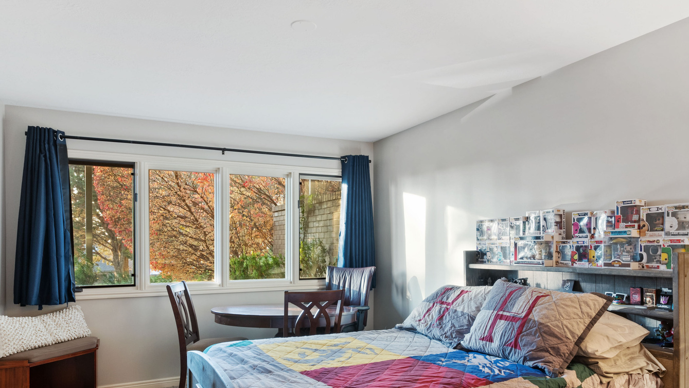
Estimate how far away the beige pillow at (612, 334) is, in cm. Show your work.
Endpoints: (576, 355), (648, 330)
True span ~ 35.4 cm
Apparent span = sqrt((648 - 576)**2 + (355 - 330)**2) = 76 px
Focal length ~ 520 px
Distance from the camera = focal length * true span / apparent span = 520 * 35.4 / 76 = 242.2 cm
